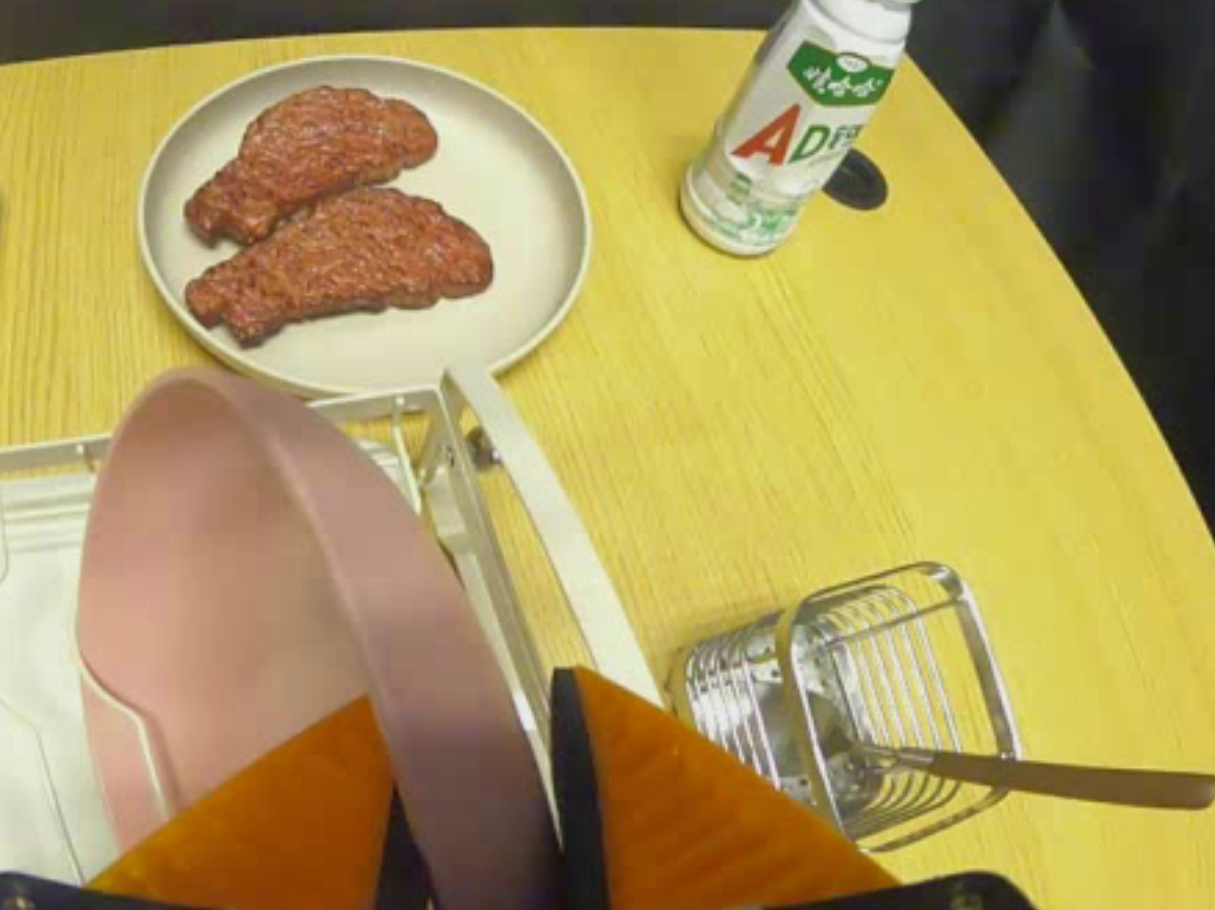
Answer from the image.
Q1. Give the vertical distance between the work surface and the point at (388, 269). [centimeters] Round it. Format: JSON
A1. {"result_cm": 2}

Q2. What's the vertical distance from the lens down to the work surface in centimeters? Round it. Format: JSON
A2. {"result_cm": 33}

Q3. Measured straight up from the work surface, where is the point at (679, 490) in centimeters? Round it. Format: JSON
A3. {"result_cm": 0}

